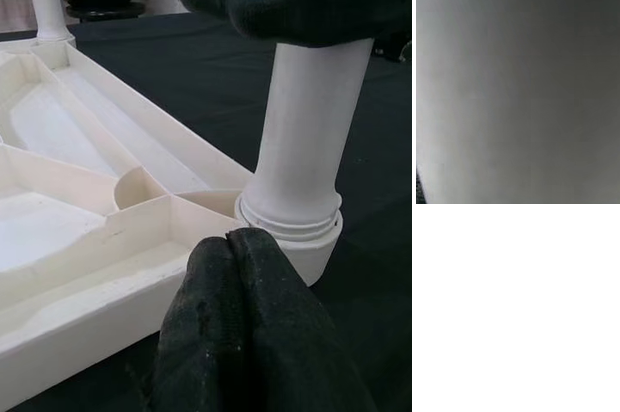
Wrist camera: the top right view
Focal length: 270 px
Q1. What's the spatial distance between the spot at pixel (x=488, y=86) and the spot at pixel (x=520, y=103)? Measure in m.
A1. 0.006 m.

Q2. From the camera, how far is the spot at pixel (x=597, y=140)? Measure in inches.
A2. 2.1 in.

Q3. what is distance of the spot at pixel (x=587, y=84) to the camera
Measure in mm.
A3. 46 mm.

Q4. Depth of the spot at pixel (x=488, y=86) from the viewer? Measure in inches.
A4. 1.8 in.

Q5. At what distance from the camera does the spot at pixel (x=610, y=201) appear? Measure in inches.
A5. 2.5 in.

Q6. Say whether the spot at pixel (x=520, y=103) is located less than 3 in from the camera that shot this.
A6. Yep.

